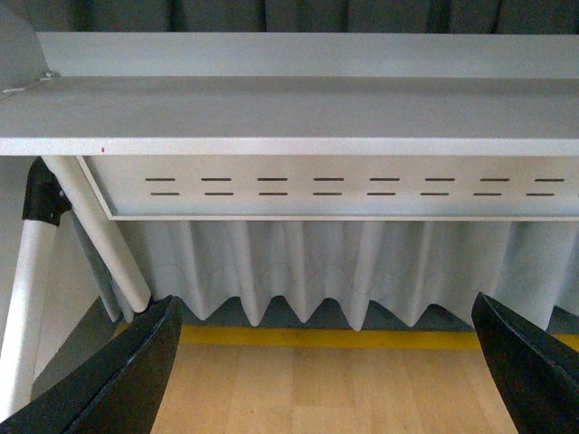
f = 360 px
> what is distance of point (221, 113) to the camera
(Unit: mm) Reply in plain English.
The range from the camera to point (221, 113) is 419 mm.
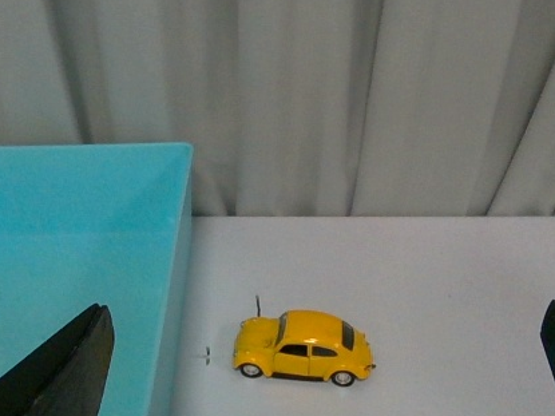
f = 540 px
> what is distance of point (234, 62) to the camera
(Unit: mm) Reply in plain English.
The range from the camera to point (234, 62) is 498 mm.
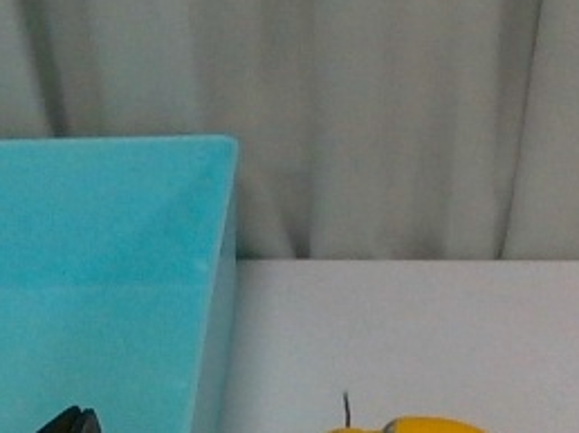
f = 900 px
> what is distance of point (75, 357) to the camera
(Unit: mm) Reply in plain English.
The range from the camera to point (75, 357) is 508 mm.
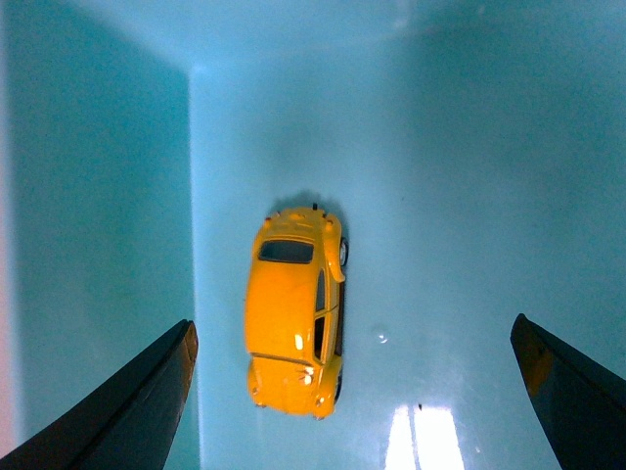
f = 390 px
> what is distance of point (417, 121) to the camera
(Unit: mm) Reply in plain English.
The range from the camera to point (417, 121) is 182 mm.
